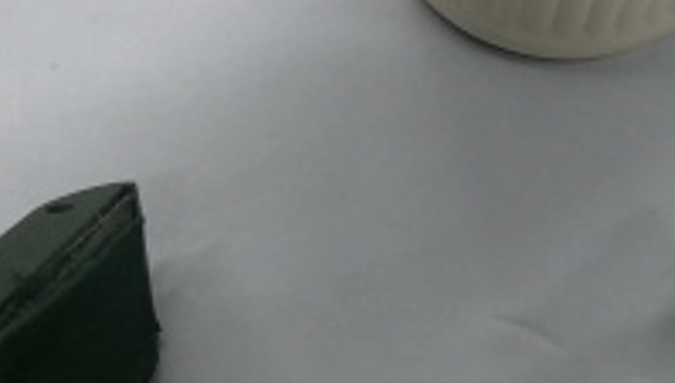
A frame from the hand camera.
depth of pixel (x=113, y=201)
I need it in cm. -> 9.0 cm
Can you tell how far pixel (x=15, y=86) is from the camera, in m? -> 0.126 m
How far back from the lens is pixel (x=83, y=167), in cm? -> 11.8 cm
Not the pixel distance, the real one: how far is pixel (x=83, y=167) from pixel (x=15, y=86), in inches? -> 0.8 in
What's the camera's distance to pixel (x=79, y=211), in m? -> 0.087 m
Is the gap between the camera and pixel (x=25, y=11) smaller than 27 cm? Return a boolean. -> True
